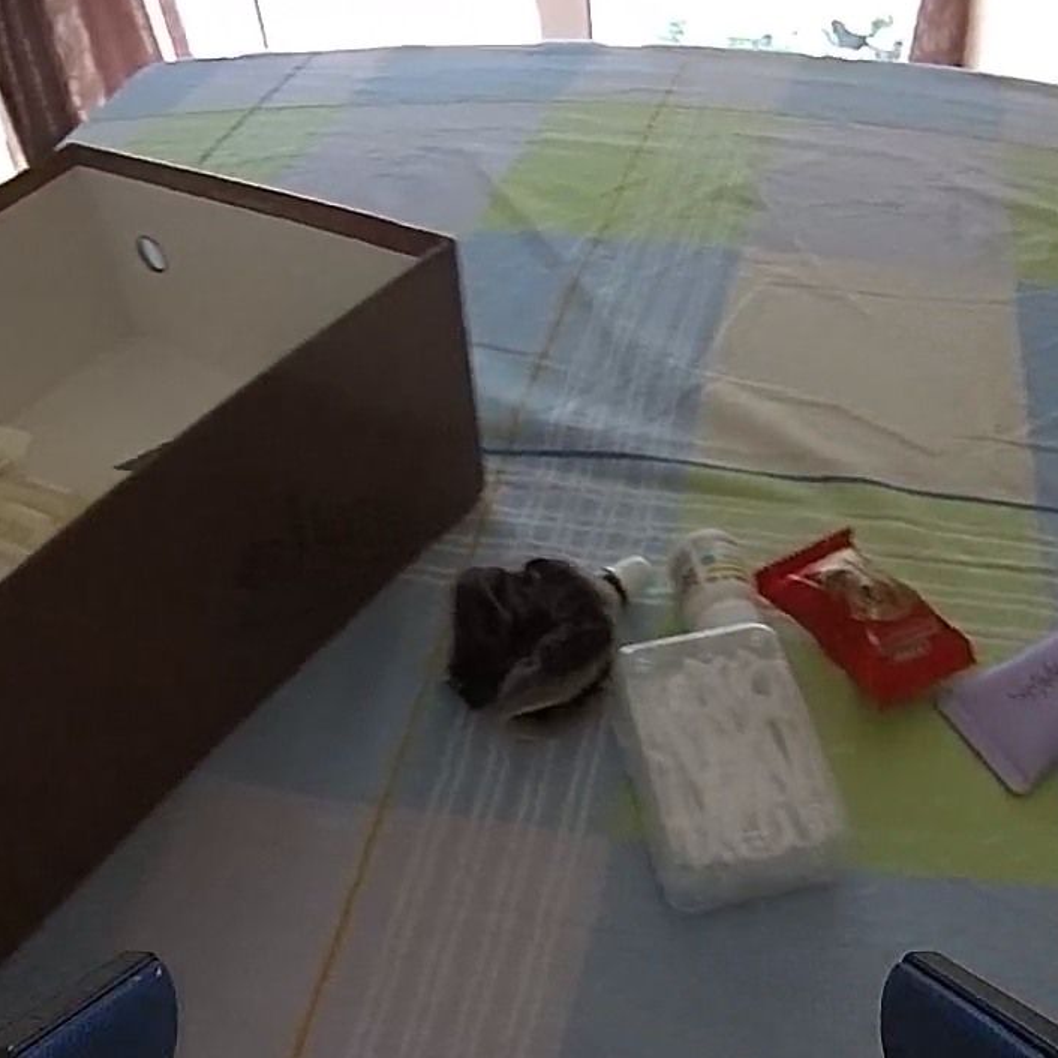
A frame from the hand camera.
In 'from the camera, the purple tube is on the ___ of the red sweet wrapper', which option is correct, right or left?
right
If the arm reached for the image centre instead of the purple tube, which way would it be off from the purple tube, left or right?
left
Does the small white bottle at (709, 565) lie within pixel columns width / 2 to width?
yes
